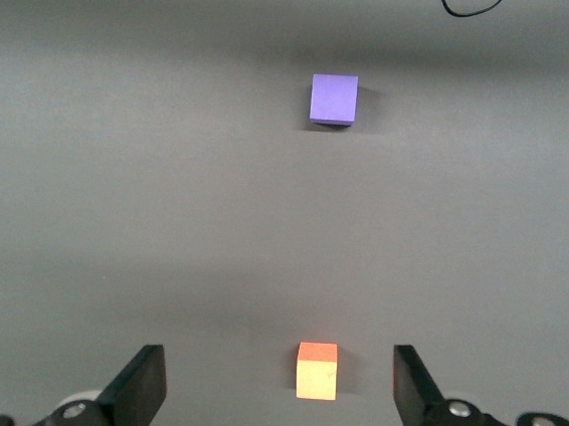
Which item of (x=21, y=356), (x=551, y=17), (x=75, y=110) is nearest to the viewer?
(x=551, y=17)

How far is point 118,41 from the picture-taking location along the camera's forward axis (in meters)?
0.615

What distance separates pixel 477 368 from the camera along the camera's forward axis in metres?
0.607

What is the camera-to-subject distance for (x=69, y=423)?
0.338 feet

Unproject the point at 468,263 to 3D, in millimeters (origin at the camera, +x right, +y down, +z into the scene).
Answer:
(286, 79, 590)

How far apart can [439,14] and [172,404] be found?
0.763m

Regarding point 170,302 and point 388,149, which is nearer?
point 388,149

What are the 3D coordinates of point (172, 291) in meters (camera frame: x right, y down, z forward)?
(-0.188, 0.133, 0.656)

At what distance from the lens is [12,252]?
0.683 metres

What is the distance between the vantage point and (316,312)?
629 millimetres

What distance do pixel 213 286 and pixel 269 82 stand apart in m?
0.337

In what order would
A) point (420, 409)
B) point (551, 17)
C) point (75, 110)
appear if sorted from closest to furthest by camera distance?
point (420, 409) < point (551, 17) < point (75, 110)

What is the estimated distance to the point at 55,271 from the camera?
678 mm

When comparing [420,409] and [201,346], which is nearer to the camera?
[420,409]

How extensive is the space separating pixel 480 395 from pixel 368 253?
299 mm

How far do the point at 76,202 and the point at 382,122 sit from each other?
513 mm

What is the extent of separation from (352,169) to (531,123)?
26.7 centimetres

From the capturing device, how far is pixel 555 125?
550 mm

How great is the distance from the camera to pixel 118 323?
0.675 m

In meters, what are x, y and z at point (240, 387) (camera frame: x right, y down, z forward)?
(-0.075, 0.300, 0.662)

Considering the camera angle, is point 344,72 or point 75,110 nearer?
point 344,72

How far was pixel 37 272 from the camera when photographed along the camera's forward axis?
0.682m

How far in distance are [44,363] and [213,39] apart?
63.4cm
